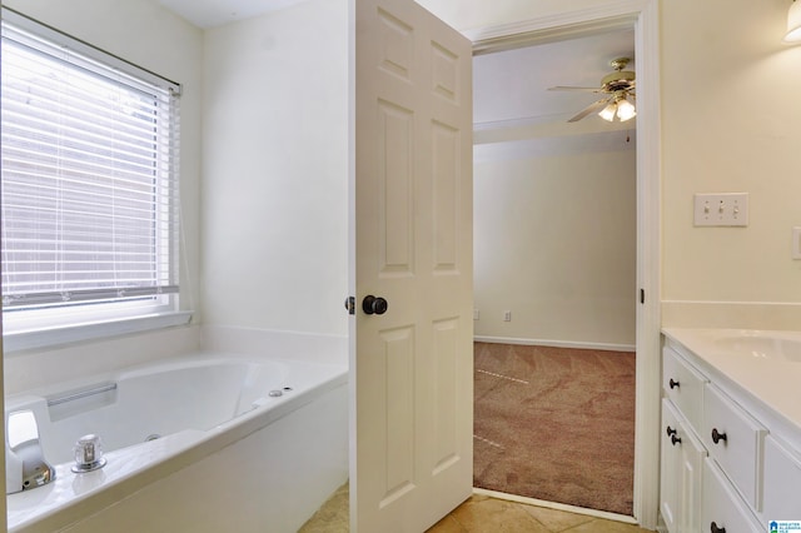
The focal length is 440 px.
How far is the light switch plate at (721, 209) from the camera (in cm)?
169.2
